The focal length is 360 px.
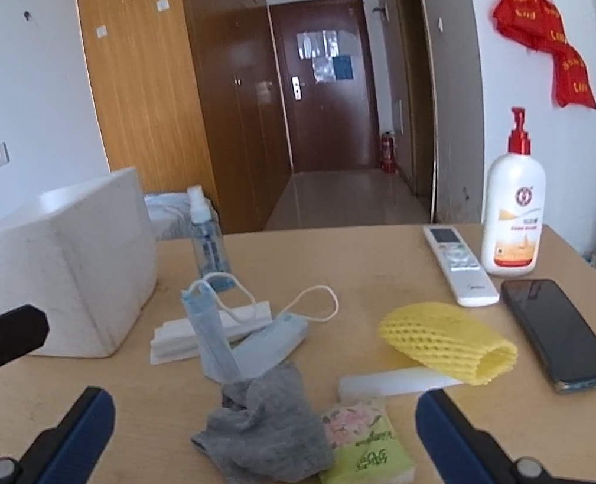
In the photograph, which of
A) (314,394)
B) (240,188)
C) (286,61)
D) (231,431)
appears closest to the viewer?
(231,431)

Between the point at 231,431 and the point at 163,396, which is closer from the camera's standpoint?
the point at 231,431

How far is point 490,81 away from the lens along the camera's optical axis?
50.62 inches

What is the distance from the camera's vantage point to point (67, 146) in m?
1.399

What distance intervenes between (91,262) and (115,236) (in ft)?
0.180

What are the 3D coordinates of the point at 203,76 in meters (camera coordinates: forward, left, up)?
(1.624, 0.445, 0.833)

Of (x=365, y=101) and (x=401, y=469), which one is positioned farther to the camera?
(x=365, y=101)

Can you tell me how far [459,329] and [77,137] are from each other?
1788mm

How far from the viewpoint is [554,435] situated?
0.615ft

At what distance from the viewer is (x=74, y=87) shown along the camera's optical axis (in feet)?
4.663

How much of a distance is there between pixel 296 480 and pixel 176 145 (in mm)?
1717

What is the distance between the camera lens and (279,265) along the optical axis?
476 mm

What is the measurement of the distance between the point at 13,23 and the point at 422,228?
1.706 meters

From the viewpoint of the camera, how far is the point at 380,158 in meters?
3.972

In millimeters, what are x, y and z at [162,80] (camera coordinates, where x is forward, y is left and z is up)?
(1533, 625, 794)

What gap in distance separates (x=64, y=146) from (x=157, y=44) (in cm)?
64.8

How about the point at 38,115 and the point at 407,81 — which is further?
the point at 407,81

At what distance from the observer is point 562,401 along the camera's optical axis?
0.699 feet

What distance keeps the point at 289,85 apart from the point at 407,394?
4.010m

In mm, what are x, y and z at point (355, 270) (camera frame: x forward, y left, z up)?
(442, -71, -35)

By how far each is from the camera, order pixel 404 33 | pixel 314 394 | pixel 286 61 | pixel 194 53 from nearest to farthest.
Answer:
pixel 314 394 → pixel 194 53 → pixel 404 33 → pixel 286 61

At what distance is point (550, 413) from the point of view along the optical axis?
20.6 centimetres

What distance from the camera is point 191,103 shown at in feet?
5.182
